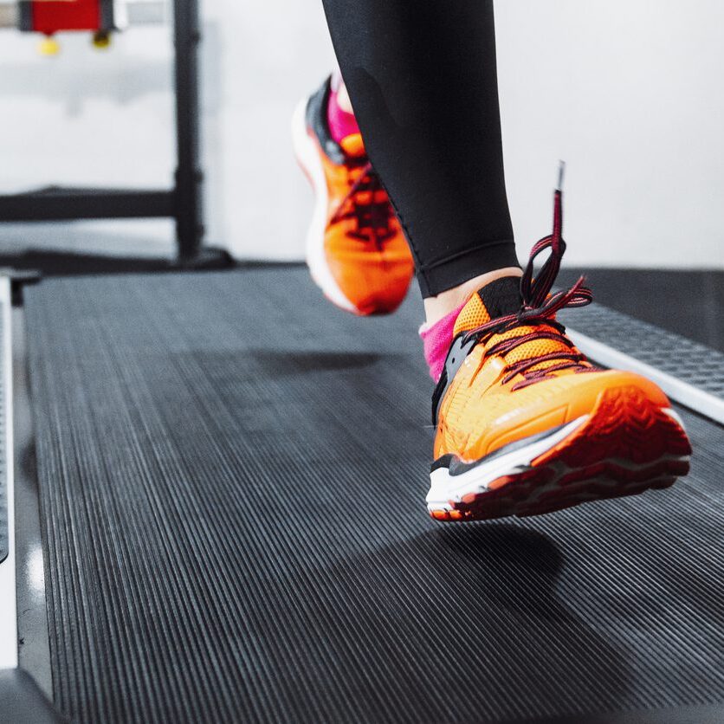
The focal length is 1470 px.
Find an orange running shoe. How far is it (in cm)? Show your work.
Position in the image: (541, 409)
Edges: (468, 302), (601, 497)
Apparent size = √((601 − 468)² + (497 − 302)²) = 236 px
Actual size ≈ 15.2 cm
Depth = focal length × actual size ÷ apparent size = 1470 × 15.2 ÷ 236 = 94.7 cm
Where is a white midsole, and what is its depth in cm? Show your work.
Position in the image: (319, 209)
Edges: (299, 103), (339, 306)
Apparent size = √((339 − 299)² + (306 − 103)²) = 207 px
Actual size ≈ 21.6 cm
Depth = focal length × actual size ÷ apparent size = 1470 × 21.6 ÷ 207 = 153.4 cm
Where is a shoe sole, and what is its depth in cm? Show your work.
Position in the image: (570, 462)
Edges: (429, 504), (684, 431)
Apparent size = √((684 − 429)² + (504 − 431)²) = 265 px
Actual size ≈ 16.7 cm
Depth = focal length × actual size ÷ apparent size = 1470 × 16.7 ÷ 265 = 92.6 cm
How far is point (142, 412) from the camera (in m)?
1.36
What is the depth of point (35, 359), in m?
1.54
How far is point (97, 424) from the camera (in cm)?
132.2
